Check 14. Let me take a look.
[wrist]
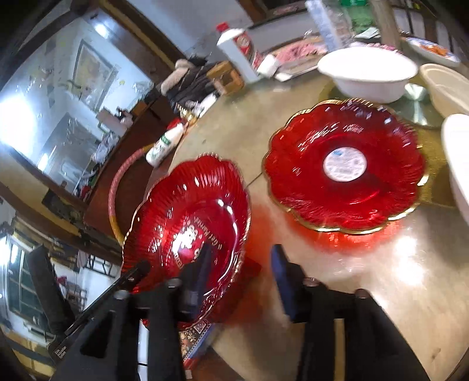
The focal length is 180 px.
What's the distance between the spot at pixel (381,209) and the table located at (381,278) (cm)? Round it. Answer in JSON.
{"estimate_cm": 7}

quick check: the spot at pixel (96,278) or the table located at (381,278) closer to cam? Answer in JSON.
{"estimate": "table located at (381,278)"}

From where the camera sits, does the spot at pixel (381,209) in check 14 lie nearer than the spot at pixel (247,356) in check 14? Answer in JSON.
{"estimate": true}

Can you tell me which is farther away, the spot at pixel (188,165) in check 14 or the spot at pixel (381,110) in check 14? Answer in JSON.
{"estimate": "spot at pixel (188,165) in check 14"}

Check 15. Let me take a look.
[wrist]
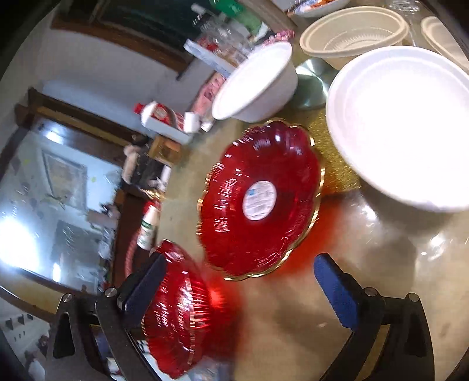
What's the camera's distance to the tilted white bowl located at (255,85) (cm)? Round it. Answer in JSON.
{"estimate_cm": 25}

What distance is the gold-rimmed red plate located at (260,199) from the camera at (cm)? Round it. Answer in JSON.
{"estimate_cm": 19}

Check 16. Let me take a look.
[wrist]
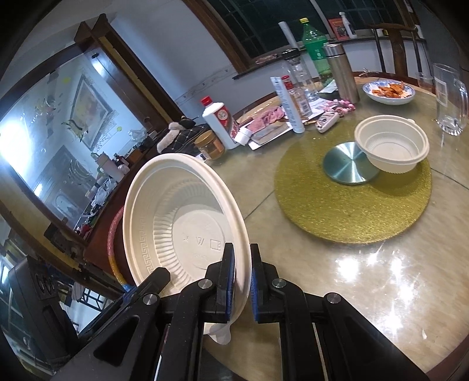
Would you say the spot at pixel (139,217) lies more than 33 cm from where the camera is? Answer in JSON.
{"estimate": false}

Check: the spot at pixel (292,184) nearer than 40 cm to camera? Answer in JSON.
{"estimate": true}

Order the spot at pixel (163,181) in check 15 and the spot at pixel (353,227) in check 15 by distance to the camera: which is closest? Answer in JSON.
{"estimate": "spot at pixel (353,227) in check 15"}

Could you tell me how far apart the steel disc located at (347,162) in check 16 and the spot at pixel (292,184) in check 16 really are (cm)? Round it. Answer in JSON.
{"estimate_cm": 12}

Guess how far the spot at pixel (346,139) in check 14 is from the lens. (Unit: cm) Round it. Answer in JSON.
{"estimate_cm": 17}

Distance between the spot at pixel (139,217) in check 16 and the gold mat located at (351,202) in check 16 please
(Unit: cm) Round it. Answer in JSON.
{"estimate_cm": 29}

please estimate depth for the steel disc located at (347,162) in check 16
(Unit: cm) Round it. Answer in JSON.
{"estimate_cm": 29}

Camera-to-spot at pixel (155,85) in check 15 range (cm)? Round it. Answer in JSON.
{"estimate_cm": 129}

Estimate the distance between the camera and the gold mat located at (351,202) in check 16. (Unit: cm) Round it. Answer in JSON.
{"estimate_cm": 25}

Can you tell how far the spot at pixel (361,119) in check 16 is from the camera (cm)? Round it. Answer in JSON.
{"estimate_cm": 34}

